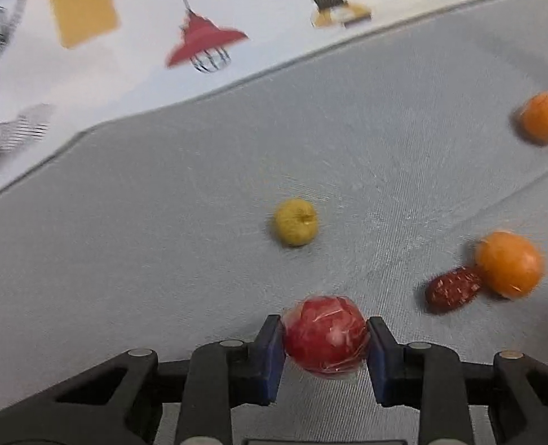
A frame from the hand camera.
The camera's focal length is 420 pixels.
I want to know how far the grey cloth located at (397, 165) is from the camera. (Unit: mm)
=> about 272 millimeters
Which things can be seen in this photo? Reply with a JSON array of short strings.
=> ["black gripper", "shiny red round object", "small yellow round object", "dark reddish-brown oval object", "two orange round objects", "grey surface", "white patterned material"]
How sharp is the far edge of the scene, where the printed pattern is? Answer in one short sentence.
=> The printed pattern at the far edge is blurry and out of focus.
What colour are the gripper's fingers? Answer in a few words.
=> Black
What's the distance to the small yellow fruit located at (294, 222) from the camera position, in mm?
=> about 238 millimeters
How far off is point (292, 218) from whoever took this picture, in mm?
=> about 239 millimeters
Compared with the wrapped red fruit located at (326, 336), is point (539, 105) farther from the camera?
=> yes
